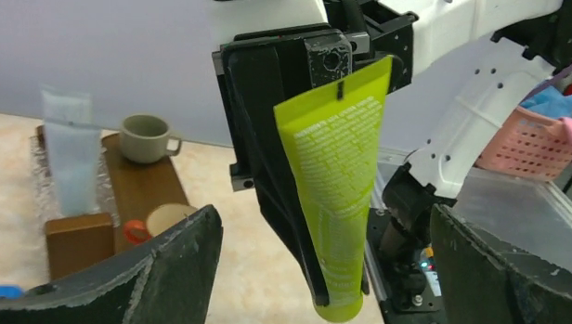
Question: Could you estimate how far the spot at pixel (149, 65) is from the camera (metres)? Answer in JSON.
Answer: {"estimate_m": 0.709}

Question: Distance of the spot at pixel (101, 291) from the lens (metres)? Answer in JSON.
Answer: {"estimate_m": 0.075}

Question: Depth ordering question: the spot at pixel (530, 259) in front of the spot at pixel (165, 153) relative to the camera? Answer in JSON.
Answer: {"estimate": true}

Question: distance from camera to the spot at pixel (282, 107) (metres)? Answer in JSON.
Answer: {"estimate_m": 0.128}

